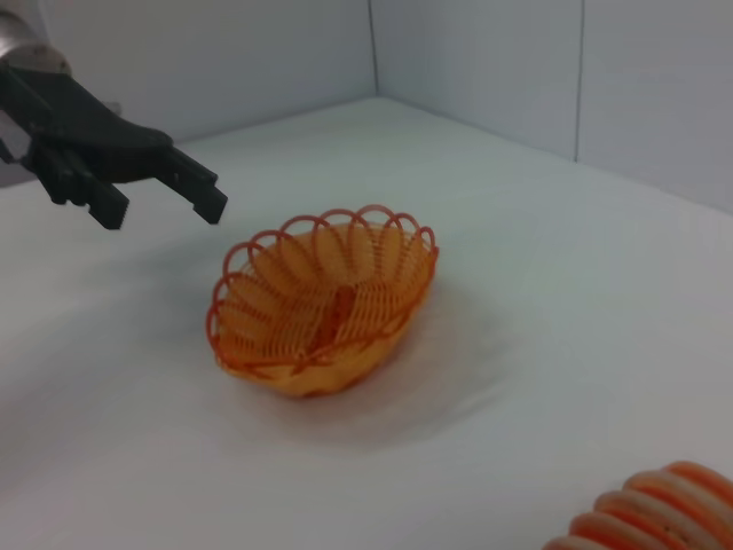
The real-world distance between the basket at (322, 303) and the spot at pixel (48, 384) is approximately seven inches.
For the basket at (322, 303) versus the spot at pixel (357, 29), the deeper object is the spot at pixel (357, 29).
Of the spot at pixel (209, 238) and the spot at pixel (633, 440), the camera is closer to the spot at pixel (633, 440).
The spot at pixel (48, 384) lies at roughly seventeen inches from the camera.
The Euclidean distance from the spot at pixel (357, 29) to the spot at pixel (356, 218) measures twenty inches.
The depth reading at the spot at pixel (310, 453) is fourteen inches.
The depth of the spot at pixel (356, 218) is twenty inches.
